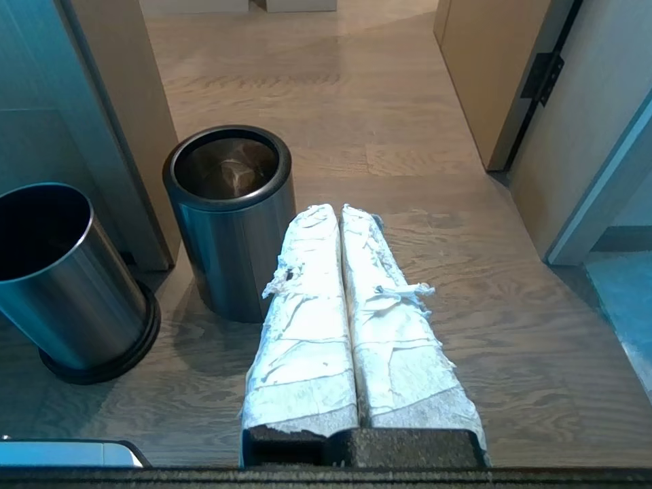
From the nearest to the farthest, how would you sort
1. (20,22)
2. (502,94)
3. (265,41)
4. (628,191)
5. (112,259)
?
(20,22) < (112,259) < (628,191) < (502,94) < (265,41)

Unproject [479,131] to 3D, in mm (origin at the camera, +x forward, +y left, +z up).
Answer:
(1218, -413, 307)

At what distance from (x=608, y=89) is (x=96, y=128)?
840 millimetres

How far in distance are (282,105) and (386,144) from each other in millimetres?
362

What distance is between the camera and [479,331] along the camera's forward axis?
86.2cm

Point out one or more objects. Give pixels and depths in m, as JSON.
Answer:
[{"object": "trash bag", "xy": [229, 173], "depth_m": 0.775}]

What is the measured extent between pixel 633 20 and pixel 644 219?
1.379ft

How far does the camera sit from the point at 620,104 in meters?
0.732

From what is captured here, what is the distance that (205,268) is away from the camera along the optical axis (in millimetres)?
759

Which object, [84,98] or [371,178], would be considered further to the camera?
[371,178]

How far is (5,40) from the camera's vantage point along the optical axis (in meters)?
0.555

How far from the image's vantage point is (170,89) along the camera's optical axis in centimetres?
141.3

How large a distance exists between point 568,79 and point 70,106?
89.5 centimetres

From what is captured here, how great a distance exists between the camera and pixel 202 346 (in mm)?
832

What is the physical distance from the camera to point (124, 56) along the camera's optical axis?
0.688m

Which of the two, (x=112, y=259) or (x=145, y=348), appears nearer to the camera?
(x=112, y=259)

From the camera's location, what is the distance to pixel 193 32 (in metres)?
1.669

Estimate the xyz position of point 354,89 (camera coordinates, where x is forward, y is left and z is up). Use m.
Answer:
(1.427, -0.087, 0.502)
